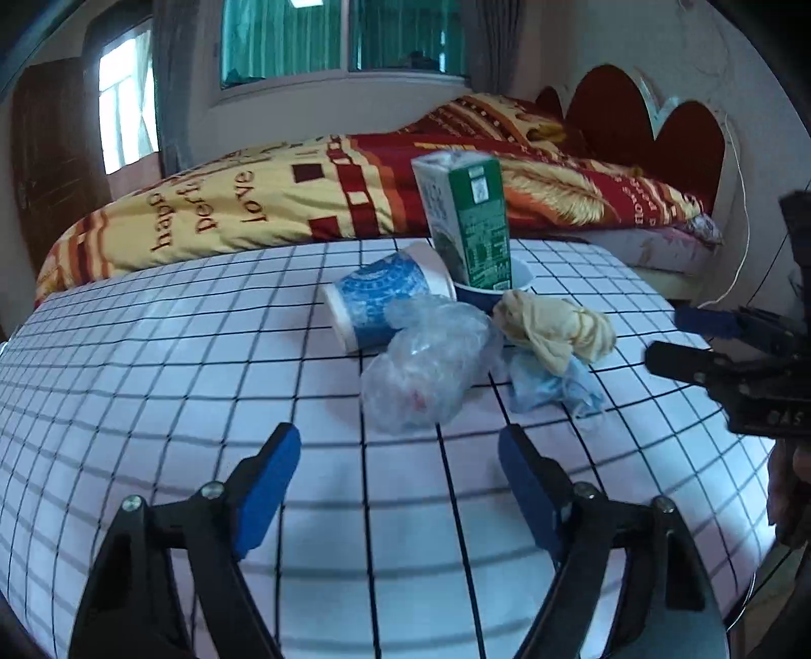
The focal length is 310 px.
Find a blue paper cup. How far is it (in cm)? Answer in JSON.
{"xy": [356, 300], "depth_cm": 20.4}
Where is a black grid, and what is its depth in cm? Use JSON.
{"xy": [142, 383], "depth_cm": 20.0}
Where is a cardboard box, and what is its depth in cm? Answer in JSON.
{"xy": [460, 184], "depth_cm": 15.8}
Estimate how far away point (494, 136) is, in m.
1.062
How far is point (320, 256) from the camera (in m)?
0.368
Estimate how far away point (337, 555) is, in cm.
12.3
